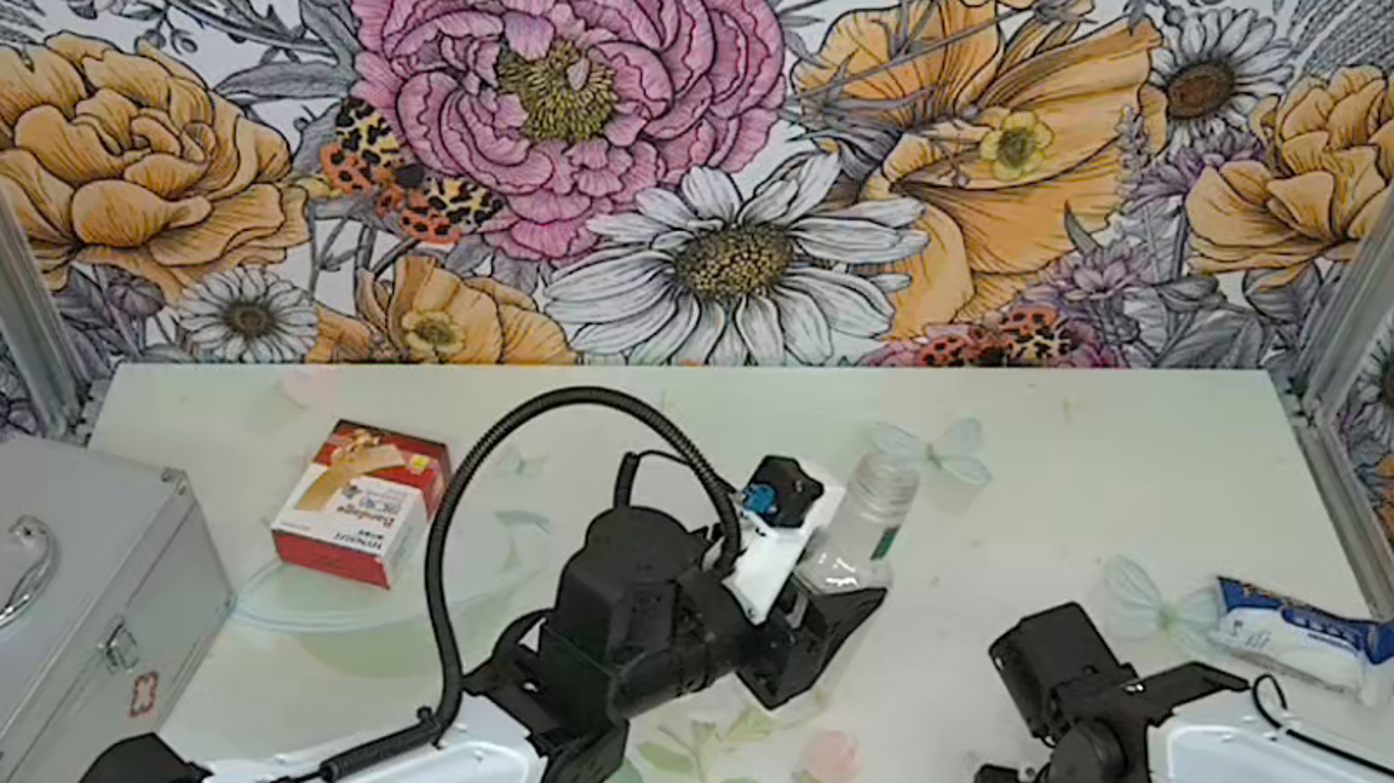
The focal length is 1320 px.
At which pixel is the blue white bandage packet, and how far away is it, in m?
(1354, 653), 1.016 m
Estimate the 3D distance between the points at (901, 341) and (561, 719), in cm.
70.2
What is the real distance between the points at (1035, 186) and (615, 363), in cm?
41.3
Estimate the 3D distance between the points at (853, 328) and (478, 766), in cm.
74.3
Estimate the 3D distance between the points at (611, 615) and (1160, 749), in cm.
27.9
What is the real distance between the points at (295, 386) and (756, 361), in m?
0.440
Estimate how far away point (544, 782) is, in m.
0.646
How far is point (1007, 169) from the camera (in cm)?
110.2
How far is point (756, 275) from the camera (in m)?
1.187
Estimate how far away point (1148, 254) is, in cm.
117.6
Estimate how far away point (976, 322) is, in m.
1.238
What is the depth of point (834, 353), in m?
1.266
